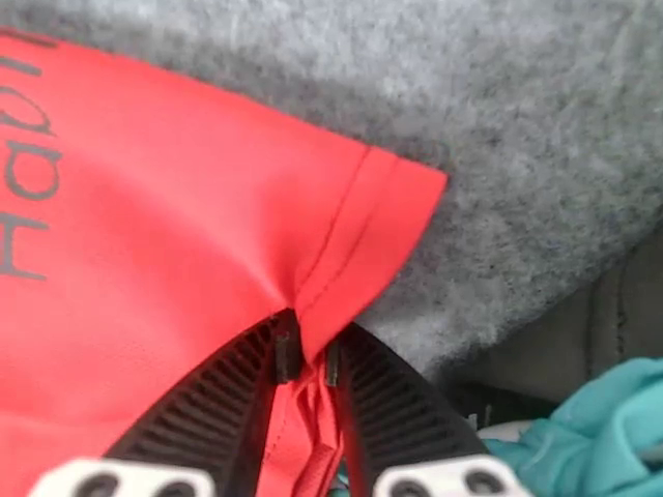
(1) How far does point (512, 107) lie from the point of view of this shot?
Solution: ~10.7 cm
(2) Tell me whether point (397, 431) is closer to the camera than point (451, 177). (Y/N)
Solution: Y
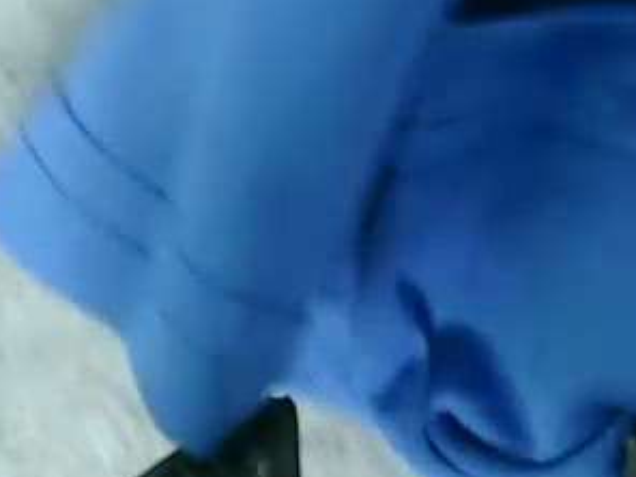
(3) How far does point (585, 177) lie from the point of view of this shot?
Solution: ~11.4 cm
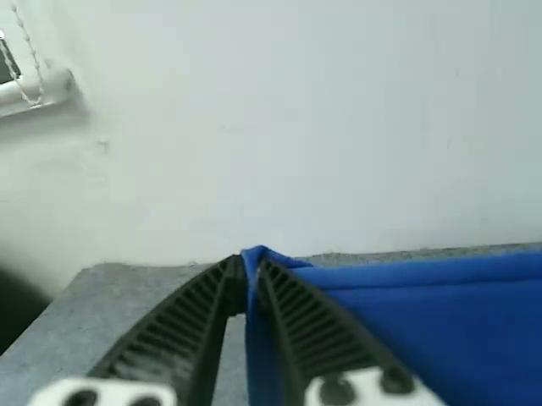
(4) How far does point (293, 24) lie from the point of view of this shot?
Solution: ~33.0 cm
